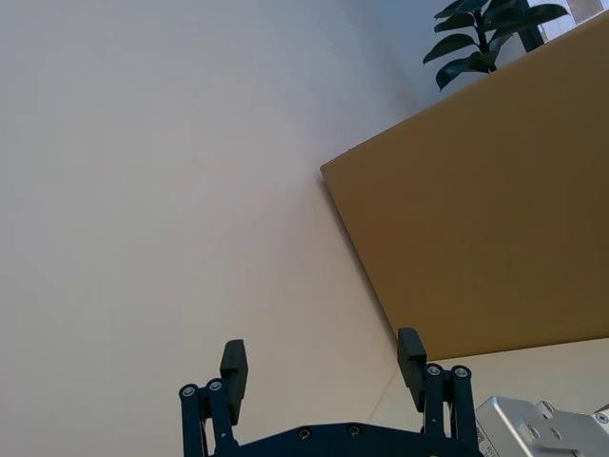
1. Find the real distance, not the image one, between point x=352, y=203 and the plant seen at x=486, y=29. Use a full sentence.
From point x=352, y=203 to the plant seen at x=486, y=29 it is 118.0 centimetres.
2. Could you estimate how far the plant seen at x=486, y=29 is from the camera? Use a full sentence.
The depth of the plant seen at x=486, y=29 is 151.0 centimetres.
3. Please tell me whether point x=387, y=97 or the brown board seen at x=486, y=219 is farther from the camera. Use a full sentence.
Between the brown board seen at x=486, y=219 and point x=387, y=97, the one that lies farther from the camera is point x=387, y=97.
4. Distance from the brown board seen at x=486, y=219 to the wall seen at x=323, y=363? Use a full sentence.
Going straight from the wall seen at x=323, y=363 to the brown board seen at x=486, y=219 covers 41.7 centimetres.
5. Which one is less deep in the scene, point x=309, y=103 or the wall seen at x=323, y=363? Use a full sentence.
In the depth comparison of point x=309, y=103 and the wall seen at x=323, y=363, the closer one is the wall seen at x=323, y=363.
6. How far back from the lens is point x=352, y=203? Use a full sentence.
In this image, the depth of point x=352, y=203 is roughly 84.5 centimetres.
